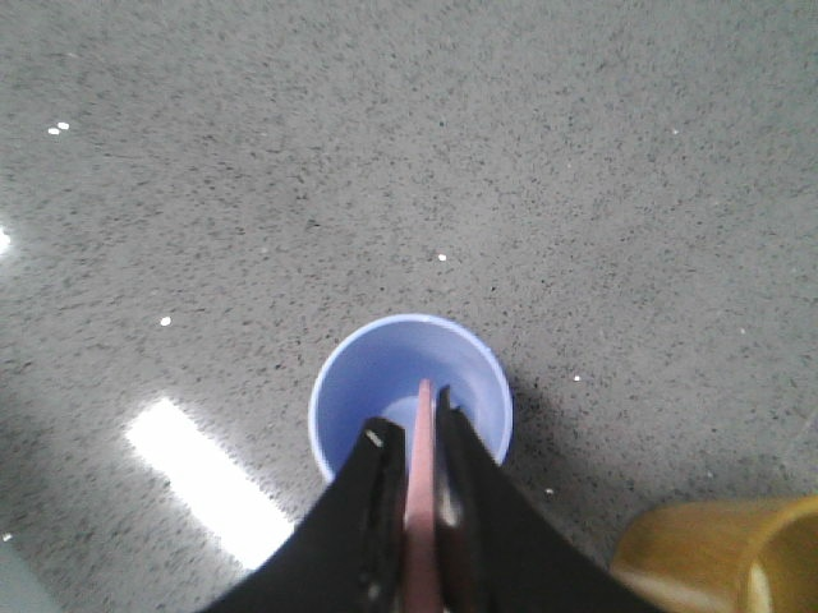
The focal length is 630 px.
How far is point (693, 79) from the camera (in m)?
0.421
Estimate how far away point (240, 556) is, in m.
0.324
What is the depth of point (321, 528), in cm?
7.8
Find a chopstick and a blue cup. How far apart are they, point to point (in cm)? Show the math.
Chopstick: pixel (421, 484), depth ≈ 9.7 cm
Blue cup: pixel (362, 379), depth ≈ 28.3 cm
Difference in the image plane ≈ 2.4 cm
Depth difference = 28.3 - 9.7 = 18.6 cm
Distance = √(difference in the image plane² + depth difference²) = √(2.4² + 18.6²) = 18.8 cm
